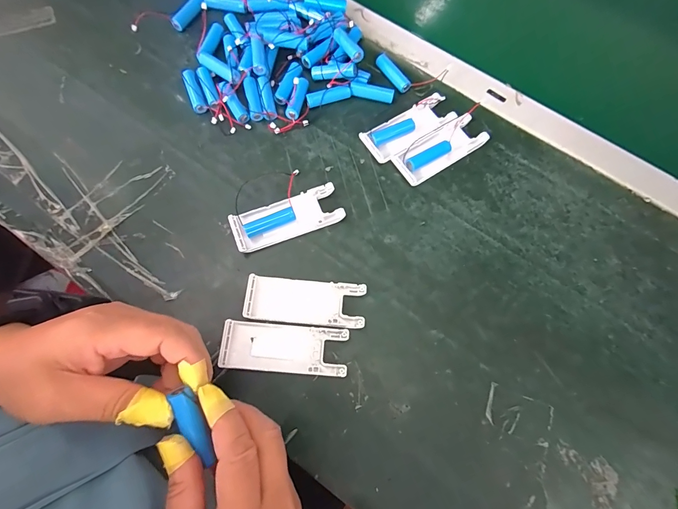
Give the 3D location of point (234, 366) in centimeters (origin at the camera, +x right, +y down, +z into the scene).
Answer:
(-8.8, 9.4, 29.5)

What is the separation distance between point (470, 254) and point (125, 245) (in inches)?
13.06

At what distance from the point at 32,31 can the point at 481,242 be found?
55.0cm

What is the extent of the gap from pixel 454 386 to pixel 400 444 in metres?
0.067

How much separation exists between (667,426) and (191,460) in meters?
0.381

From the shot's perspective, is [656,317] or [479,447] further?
[656,317]

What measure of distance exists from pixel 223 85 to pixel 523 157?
334 millimetres

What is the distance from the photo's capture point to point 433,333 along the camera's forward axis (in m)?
0.319

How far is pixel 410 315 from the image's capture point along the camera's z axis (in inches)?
12.76

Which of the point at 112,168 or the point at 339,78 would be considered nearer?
the point at 112,168

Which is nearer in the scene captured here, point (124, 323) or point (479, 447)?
point (124, 323)

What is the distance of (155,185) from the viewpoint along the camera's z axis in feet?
1.145

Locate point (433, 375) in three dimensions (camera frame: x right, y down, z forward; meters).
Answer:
(0.083, 0.106, 0.307)

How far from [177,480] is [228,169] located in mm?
273

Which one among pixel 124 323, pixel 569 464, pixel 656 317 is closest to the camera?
pixel 124 323

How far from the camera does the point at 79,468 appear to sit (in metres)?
0.223

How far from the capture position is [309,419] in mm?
291

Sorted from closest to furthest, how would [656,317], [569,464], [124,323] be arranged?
[124,323] → [569,464] → [656,317]

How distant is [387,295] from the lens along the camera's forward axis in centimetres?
32.9

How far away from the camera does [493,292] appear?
33.4cm

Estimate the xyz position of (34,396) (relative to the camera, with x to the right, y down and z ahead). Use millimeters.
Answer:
(-165, 77, 189)

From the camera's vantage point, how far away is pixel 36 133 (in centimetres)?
35.7

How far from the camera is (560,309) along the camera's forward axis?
33.1cm
